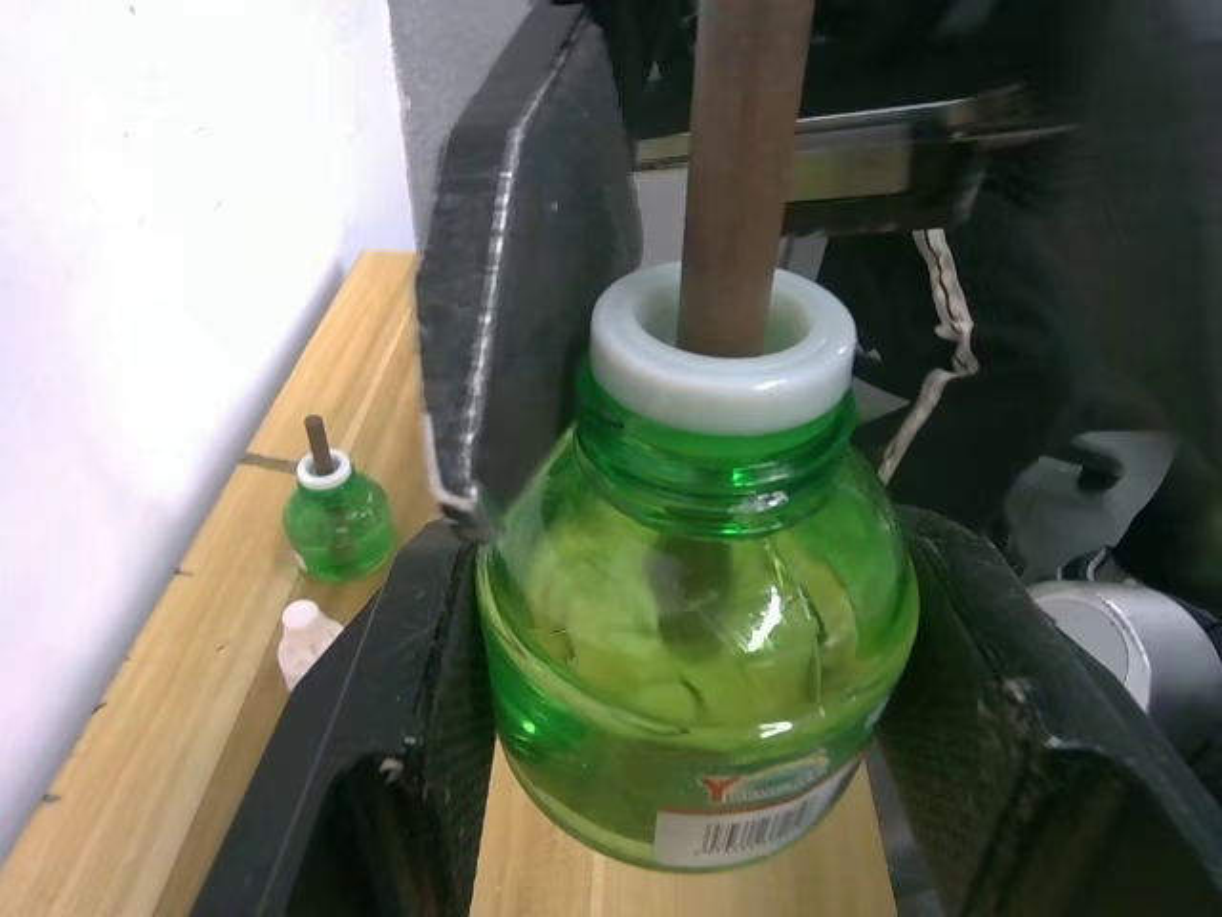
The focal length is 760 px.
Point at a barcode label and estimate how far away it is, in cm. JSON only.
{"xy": [690, 839], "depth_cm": 7.2}
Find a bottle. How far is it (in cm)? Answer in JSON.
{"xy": [697, 583], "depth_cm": 6.6}
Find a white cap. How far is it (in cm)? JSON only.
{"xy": [722, 396], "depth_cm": 5.7}
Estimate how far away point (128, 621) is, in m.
0.33
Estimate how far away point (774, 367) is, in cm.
5.8
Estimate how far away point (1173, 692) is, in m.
0.32
